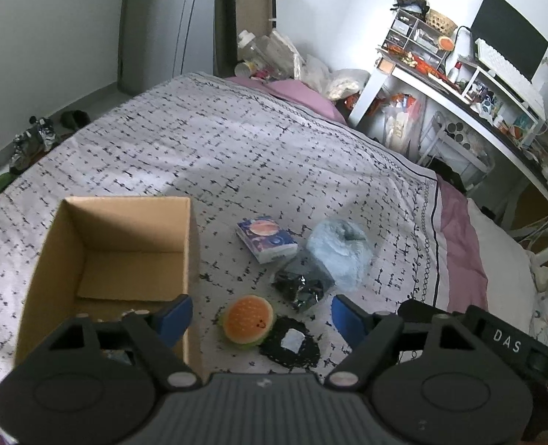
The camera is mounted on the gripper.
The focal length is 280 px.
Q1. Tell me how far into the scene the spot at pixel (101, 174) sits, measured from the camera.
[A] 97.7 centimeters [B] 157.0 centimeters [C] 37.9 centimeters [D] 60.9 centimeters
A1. [C]

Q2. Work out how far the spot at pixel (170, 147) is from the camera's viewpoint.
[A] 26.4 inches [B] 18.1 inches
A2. [B]

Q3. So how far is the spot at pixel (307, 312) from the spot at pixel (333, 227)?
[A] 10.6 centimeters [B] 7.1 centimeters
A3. [A]

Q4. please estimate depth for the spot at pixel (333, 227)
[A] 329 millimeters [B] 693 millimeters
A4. [A]

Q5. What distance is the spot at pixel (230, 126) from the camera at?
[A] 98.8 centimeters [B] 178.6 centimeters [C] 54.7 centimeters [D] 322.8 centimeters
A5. [C]

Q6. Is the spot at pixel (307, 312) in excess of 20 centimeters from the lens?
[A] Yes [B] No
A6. [A]

